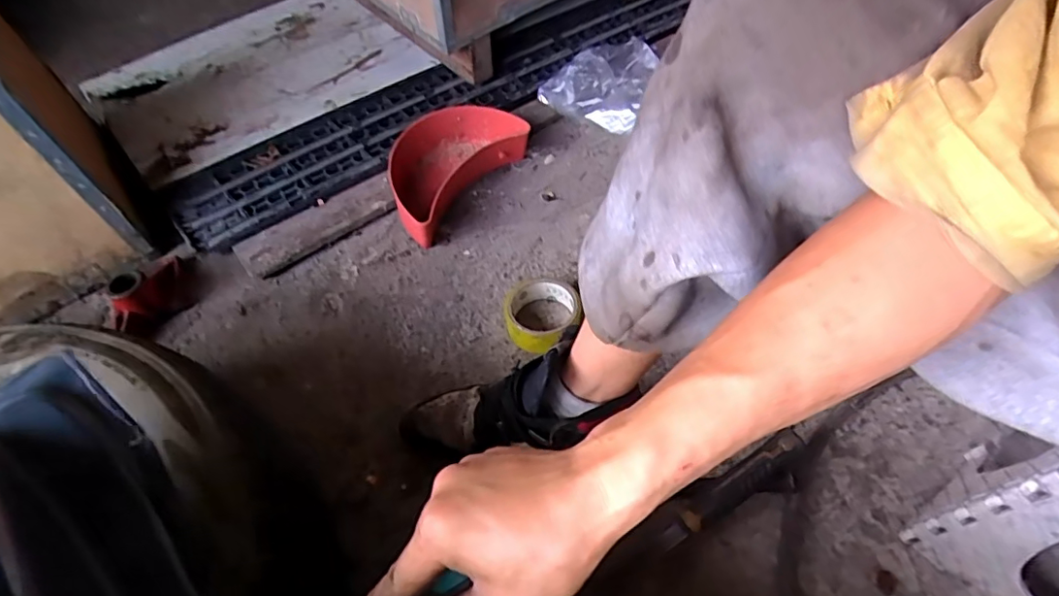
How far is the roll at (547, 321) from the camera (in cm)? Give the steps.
Opposite edges: (503, 315), (582, 315)
True span ≈ 10.3 cm
Span in pixels = 582 - 503 = 79 px
Focal length ≈ 540 px
Distance from the camera = focal length × true span / span in pixels = 540 × 10.3 / 79 = 70.4 cm
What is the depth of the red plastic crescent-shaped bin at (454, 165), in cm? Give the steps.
Opposite edges: (406, 231), (522, 118)
True span ≈ 25.1 cm
Span in pixels = √((522 - 406)² + (231 - 118)²) = 162 px
Distance from the camera = focal length × true span / span in pixels = 540 × 25.1 / 162 = 83.7 cm
